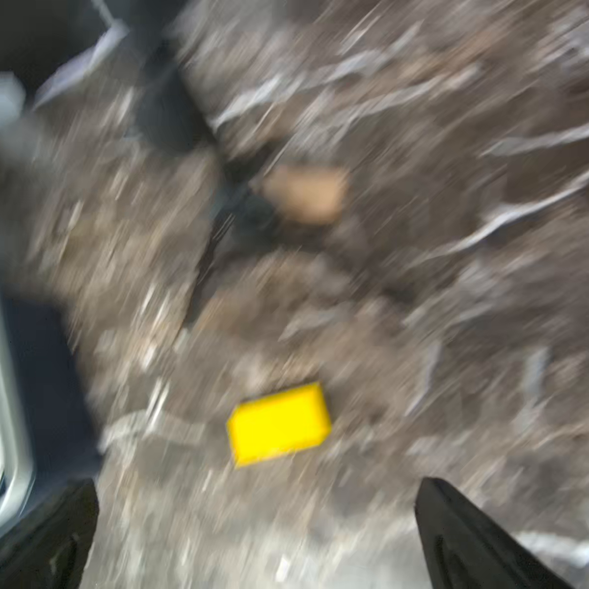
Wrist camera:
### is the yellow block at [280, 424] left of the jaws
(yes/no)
no

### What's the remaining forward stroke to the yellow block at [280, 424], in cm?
9.4 cm

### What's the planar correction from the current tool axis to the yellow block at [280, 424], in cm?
right by 1.7 cm; down by 7.1 cm

